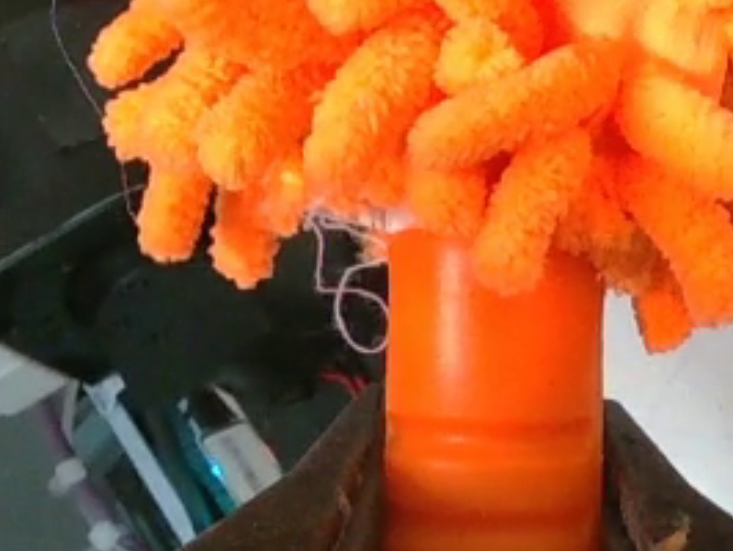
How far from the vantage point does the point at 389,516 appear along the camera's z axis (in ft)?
0.358

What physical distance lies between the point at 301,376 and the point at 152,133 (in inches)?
9.00

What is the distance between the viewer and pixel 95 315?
24.4 cm

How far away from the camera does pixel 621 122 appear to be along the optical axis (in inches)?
3.96

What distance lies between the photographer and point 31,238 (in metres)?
0.224

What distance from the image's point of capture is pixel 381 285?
33.7cm

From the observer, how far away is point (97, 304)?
24.1cm

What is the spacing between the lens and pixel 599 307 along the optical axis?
0.114m

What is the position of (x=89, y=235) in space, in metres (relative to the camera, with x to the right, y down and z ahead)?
(-0.055, -0.008, 0.228)

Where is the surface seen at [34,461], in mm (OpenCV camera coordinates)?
(-116, 66, 403)

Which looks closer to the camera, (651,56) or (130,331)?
(651,56)

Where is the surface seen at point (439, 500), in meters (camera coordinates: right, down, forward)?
(0.007, 0.022, 0.109)

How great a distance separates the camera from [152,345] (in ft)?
0.860

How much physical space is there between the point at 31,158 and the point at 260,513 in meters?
0.150

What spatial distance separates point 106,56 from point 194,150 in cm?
1.7

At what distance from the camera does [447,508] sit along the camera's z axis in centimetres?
10.8

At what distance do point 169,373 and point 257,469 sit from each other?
7.8cm

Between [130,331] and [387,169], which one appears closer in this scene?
[387,169]
